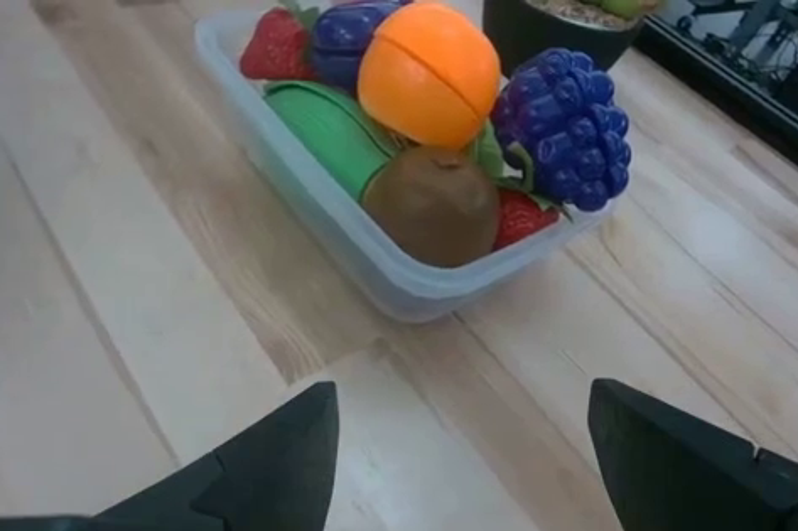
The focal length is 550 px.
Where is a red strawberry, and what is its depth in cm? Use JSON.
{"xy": [525, 218], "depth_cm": 20.9}
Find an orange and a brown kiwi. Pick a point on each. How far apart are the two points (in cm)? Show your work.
Orange: pixel (429, 69), depth ≈ 18.8 cm
Brown kiwi: pixel (432, 193), depth ≈ 18.5 cm
Difference in the image plane ≈ 4.3 cm
Depth difference = 18.8 - 18.5 = 0.3 cm
Straight-line distance = √(difference in the image plane² + depth difference²) = √(4.3² + 0.3²) = 4.3 cm
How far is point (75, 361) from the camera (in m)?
0.19
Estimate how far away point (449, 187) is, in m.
0.18
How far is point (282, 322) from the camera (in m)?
0.22
